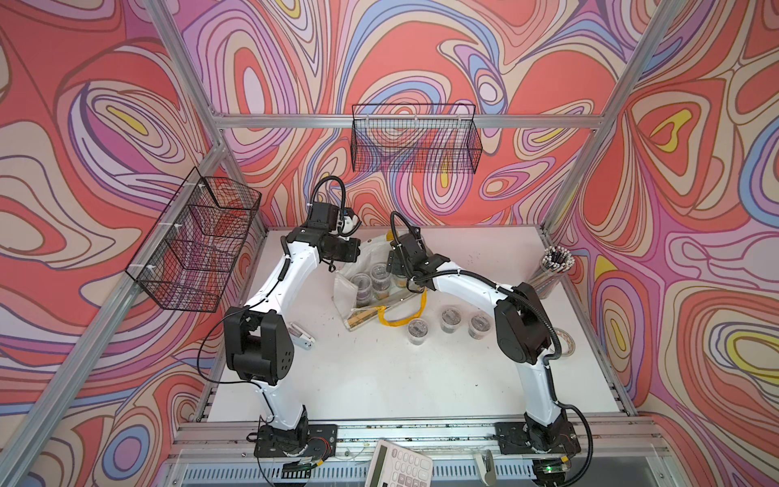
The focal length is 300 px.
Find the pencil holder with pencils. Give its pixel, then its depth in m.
(555, 259), 0.922 m
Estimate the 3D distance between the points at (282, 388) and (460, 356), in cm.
52.3
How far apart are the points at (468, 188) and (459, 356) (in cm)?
61.5
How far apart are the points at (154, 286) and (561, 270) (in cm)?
104.4
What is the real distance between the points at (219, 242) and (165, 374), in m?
0.397
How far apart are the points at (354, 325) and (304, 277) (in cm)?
40.4
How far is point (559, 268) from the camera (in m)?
0.883
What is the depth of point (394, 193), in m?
1.146
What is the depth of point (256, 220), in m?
1.189
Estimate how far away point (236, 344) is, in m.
0.477
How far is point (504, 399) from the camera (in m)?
0.828
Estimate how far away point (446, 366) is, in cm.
87.5
